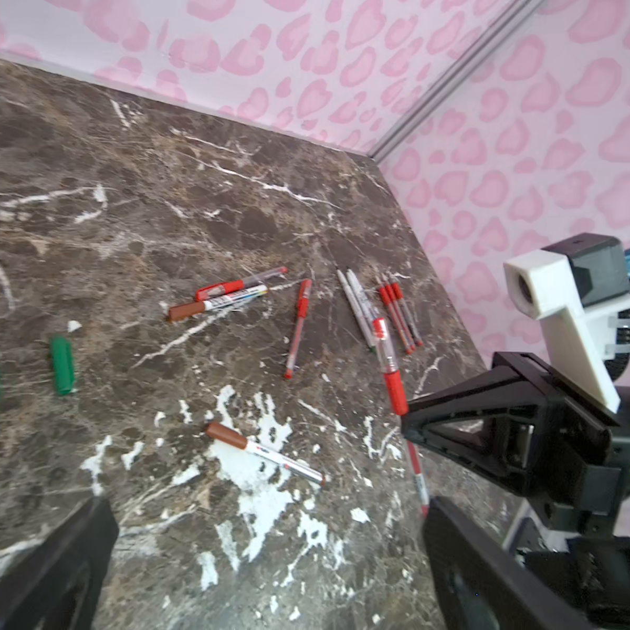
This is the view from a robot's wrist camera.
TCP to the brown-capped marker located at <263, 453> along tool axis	18 centimeters
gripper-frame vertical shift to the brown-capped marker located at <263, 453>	down by 17 centimeters
